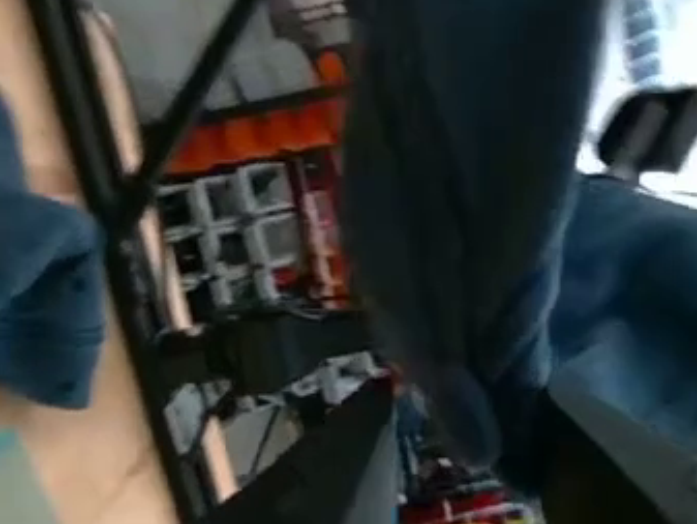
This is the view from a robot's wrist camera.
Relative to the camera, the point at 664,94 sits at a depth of 12 in.
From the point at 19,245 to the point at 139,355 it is 12 in.
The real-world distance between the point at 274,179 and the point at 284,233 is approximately 8 in.
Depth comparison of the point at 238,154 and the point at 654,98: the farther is the point at 238,154.
